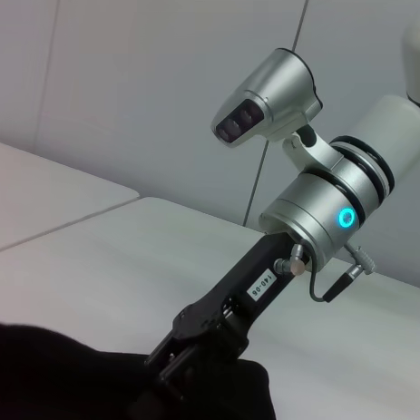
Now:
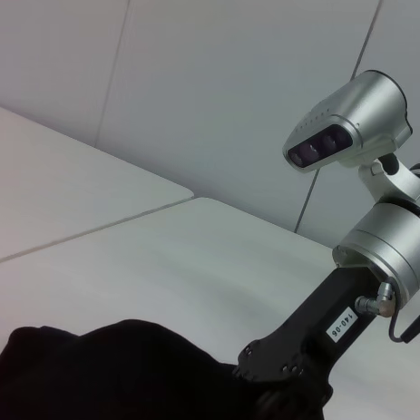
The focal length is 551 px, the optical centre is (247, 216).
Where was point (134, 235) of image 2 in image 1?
[78, 239]
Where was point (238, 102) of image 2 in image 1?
[177, 99]
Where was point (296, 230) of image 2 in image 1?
[244, 224]
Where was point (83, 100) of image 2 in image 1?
[18, 106]
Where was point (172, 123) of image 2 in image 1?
[112, 124]
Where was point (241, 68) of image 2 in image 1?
[178, 65]
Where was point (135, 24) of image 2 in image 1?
[65, 25]
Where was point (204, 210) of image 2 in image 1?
[151, 209]
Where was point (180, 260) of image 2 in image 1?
[128, 260]
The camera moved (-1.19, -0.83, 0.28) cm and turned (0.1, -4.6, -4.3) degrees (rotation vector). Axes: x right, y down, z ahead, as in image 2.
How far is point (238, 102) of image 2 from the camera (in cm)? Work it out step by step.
In image 1: (177, 99)
Lens distortion: small
With the camera's turn undone = (177, 99) rotated by (-0.1, 4.6, 4.3) degrees = (230, 98)
Disparity in x = 230 - 238 = -8 px, too small to triangulate
Depth ~ 87.2 cm
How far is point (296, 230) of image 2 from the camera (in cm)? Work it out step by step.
In image 1: (244, 224)
Lens distortion: small
With the camera's turn undone = (244, 224) rotated by (-0.1, 4.6, 4.3) degrees = (288, 226)
Disparity in x = 288 - 296 = -8 px, too small to triangulate
Depth ~ 88.9 cm
